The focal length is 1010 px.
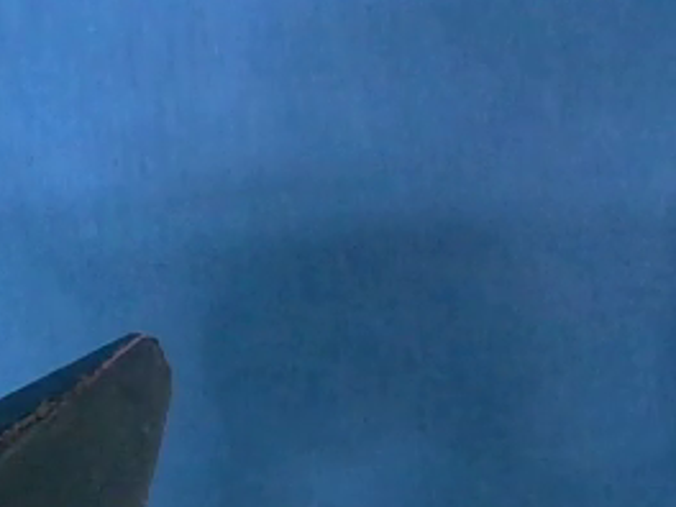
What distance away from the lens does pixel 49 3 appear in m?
0.153

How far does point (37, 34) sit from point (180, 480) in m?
0.075

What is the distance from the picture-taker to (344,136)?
155 mm

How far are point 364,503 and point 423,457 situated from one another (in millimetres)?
13

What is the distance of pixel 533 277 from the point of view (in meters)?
0.159

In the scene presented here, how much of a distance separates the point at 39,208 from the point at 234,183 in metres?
0.030

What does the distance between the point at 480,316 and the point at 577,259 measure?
0.060ft

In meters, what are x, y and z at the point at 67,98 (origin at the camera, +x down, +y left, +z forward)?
(-0.023, 0.040, 0.157)

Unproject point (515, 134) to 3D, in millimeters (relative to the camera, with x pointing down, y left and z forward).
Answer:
(-18, -28, 153)

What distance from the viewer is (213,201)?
0.160 meters

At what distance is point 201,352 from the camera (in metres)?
0.168

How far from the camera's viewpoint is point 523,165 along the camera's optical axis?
154 millimetres

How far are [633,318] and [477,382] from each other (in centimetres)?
2.8

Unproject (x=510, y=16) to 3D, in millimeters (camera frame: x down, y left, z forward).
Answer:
(-35, -26, 148)

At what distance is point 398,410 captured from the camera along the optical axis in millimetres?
168

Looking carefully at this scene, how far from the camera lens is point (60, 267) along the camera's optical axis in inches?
6.51

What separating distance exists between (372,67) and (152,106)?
34 millimetres

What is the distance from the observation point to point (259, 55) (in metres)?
0.153
